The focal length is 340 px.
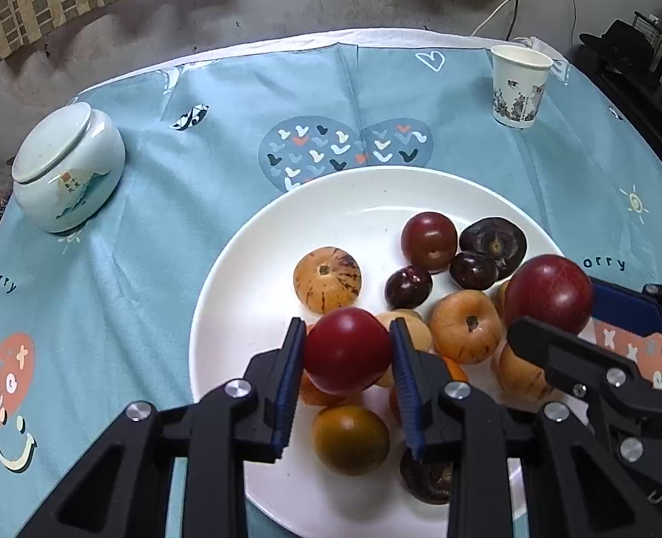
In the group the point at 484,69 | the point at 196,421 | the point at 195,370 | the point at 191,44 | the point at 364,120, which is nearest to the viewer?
the point at 196,421

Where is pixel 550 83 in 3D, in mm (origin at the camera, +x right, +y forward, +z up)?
(322, 356, 267)

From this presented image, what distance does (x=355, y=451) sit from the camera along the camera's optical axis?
0.15 meters

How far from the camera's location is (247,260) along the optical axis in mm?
216

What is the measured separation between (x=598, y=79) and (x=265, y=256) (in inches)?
48.88

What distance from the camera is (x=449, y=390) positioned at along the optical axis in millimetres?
78

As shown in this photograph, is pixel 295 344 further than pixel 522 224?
No

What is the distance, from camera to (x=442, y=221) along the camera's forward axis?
204 mm

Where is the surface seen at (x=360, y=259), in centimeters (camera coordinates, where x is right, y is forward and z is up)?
(2.1, 23.3, 0.7)

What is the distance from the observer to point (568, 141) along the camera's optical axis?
0.30 metres

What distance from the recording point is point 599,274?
0.725ft

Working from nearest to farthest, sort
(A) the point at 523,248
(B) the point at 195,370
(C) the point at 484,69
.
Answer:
(B) the point at 195,370
(A) the point at 523,248
(C) the point at 484,69

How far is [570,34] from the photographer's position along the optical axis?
2.416 feet

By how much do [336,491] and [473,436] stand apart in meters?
0.14

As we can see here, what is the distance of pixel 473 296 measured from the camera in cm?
18.6

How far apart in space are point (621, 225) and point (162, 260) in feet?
1.40

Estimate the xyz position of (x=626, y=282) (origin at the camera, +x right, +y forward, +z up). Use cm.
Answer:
(26.2, 21.2, -1.9)

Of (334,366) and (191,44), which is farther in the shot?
(191,44)

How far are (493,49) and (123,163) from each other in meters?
0.41

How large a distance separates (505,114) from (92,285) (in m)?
0.44

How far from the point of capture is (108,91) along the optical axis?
1.255ft

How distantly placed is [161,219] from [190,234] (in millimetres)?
36

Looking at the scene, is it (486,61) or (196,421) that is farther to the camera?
(486,61)
